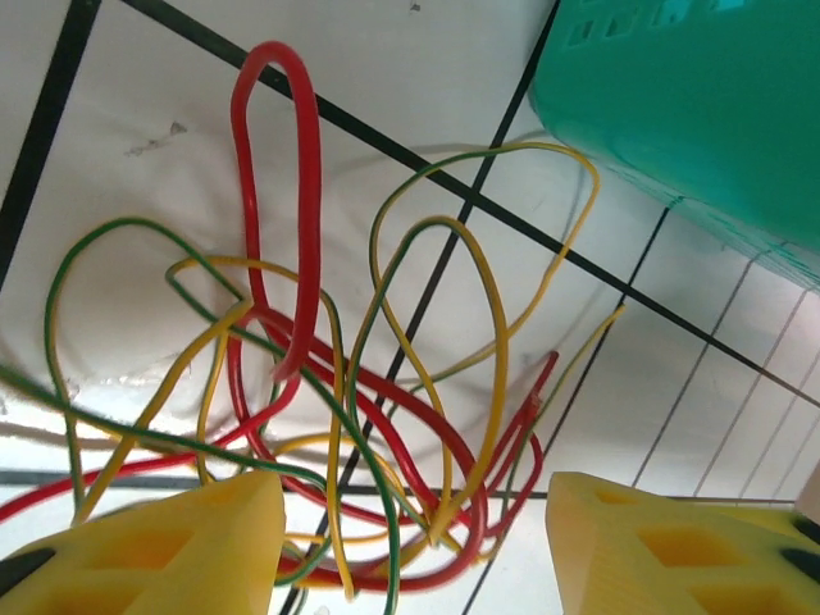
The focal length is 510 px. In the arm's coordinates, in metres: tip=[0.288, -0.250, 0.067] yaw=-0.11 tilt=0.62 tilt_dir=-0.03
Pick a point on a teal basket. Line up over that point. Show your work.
Teal basket: pixel (689, 95)
Going straight down, the gripper lands at: (306, 383)
Error right in the picture: about 0.062 m
Error up in the picture: about 0.068 m
Picture right, in the arm's axes = (cos(yaw), sin(yaw)) = (cos(-0.11), sin(-0.11)) = (0.994, -0.110)
Picture up, in the arm's axes = (-sin(yaw), cos(yaw)) = (0.110, 0.994)
Move = error right * picture right + error up * picture up = 0.062 * (0.994, -0.110) + 0.068 * (0.110, 0.994) = (0.069, 0.061) m
Target = tip + move = (0.288, -0.250) + (0.069, 0.061) = (0.357, -0.189) m
Distance to move = sqrt(0.069^2 + 0.061^2) = 0.092 m
Lined up before moving (within 0.02 m)? 0.092 >= 0.02, so no
